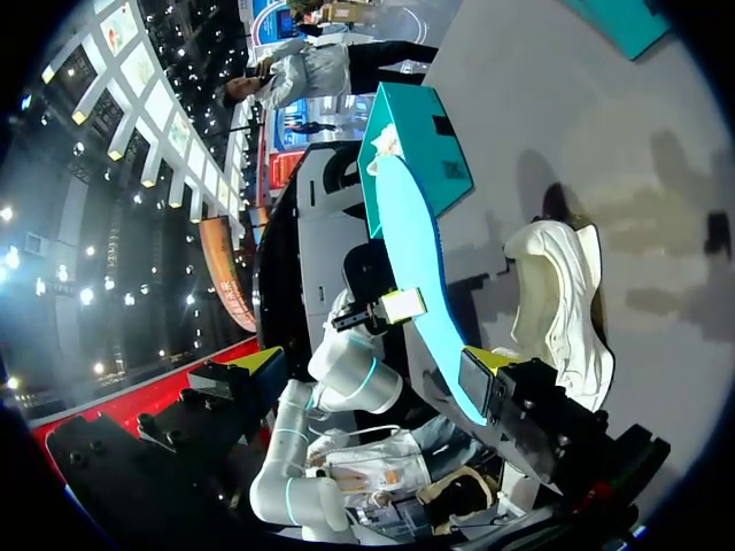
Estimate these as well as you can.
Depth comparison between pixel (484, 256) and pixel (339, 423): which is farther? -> pixel (339, 423)
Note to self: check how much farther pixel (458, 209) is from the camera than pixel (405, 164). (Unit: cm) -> 33.3 cm
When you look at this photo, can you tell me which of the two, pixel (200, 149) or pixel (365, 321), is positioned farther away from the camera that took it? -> pixel (200, 149)
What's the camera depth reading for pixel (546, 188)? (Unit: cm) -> 27.2 cm
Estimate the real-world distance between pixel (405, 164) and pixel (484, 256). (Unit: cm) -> 33.7 cm
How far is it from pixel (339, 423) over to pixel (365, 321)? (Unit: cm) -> 269.9 cm
